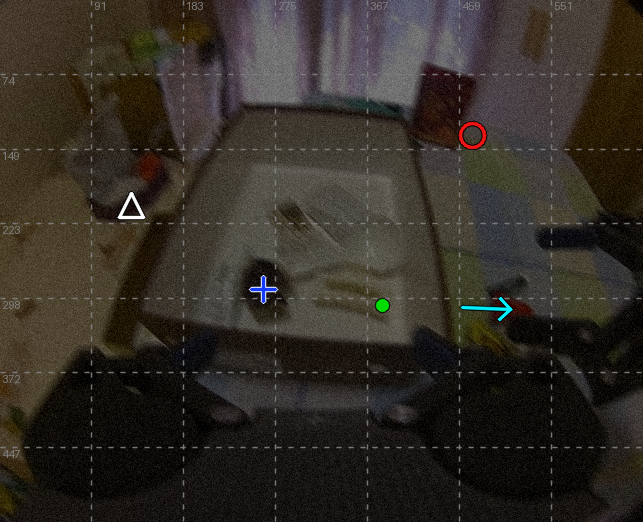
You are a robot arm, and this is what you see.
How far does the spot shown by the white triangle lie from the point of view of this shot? 0.794 meters
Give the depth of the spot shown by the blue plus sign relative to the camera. 0.327 meters
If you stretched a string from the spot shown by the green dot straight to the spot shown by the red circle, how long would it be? 0.539 meters
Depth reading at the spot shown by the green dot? 0.311 meters
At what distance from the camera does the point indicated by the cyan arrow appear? 0.306 meters
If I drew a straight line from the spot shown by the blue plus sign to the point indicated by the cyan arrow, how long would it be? 0.302 meters
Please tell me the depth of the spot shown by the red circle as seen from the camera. 0.598 meters
